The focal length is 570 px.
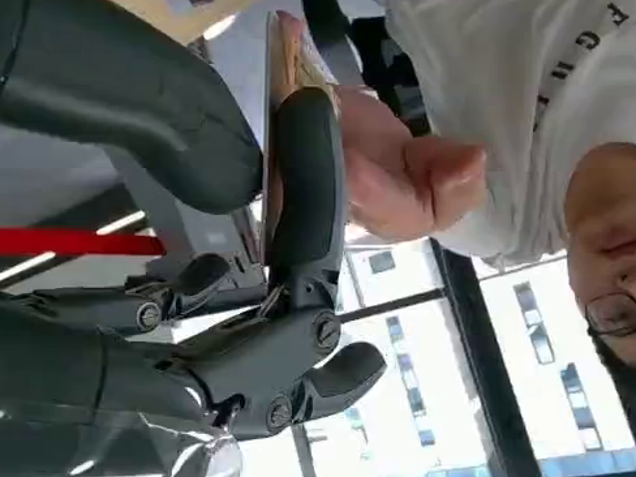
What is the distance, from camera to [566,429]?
3154mm

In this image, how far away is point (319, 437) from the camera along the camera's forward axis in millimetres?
3966

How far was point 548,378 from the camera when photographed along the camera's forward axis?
3.211 metres

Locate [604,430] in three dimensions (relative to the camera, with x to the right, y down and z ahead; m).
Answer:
(1.486, 1.000, 3.067)

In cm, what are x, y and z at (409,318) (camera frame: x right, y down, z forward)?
(58.5, 51.3, 371.5)

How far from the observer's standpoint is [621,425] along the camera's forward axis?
3028 mm

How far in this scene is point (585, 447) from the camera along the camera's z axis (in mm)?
3101

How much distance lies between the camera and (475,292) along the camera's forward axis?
3.339 m

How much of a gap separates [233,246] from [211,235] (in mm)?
85

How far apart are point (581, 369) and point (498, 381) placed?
43.4cm

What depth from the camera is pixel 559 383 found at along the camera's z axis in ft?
10.442

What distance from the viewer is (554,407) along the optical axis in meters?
3.189

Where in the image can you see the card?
(275, 93)
